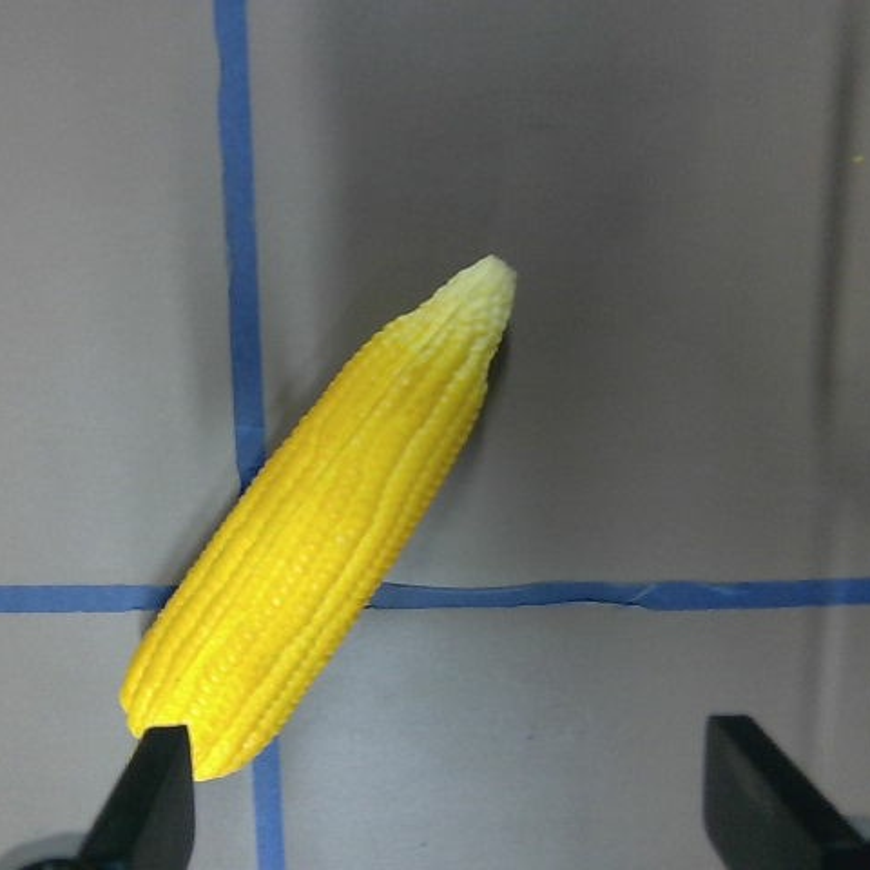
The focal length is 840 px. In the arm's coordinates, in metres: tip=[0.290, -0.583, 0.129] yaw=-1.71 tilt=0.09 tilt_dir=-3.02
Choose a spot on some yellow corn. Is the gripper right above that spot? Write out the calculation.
Yellow corn: at (327, 528)
Going straight down, the gripper lands at: (409, 561)
Gap right in the picture ~ -0.024 m
Gap up in the picture ~ 0.016 m
Picture right, in the arm's axes = (cos(yaw), sin(yaw)) = (cos(-1.71), sin(-1.71)) = (-0.139, -0.990)
Picture up, in the arm's axes = (-sin(yaw), cos(yaw)) = (0.990, -0.139)
Move = gap right * picture right + gap up * picture up = -0.024 * (-0.139, -0.990) + 0.016 * (0.990, -0.139) = (0.019, 0.022) m
Target = tip + move = (0.290, -0.583) + (0.019, 0.022) = (0.309, -0.561) m
Length of the move = sqrt(0.019**2 + 0.022**2) = 0.029 m
Lined up (within 0.02 m)? 0.029 >= 0.02, so no
